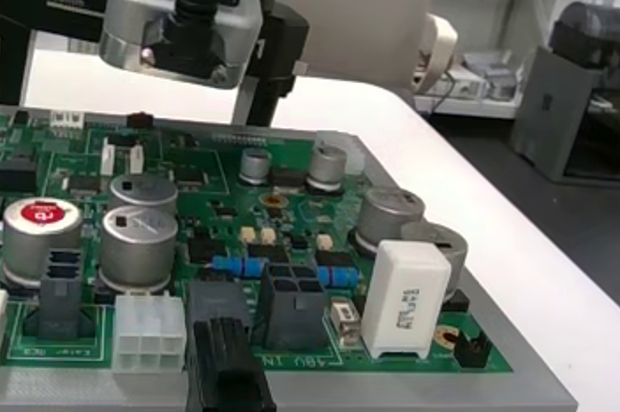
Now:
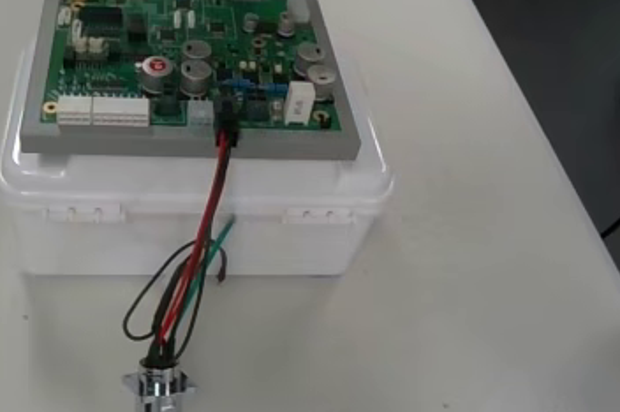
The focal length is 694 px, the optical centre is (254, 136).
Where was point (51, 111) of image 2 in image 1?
out of view
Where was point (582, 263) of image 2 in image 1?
out of view
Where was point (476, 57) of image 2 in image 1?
[560, 287]
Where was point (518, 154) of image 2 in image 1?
out of view
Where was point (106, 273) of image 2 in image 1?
out of view
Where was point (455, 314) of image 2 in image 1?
out of view
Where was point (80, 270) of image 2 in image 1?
out of view
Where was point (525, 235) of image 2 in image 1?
out of view
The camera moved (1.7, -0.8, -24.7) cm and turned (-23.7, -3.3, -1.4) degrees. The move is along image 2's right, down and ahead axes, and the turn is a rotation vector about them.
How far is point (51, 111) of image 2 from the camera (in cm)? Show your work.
Same point in image 1: out of view, so can't triangulate
Estimated depth ~ 39.1 cm
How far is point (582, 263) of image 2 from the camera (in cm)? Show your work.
Same point in image 1: out of view, so can't triangulate
Estimated depth ~ 56.4 cm
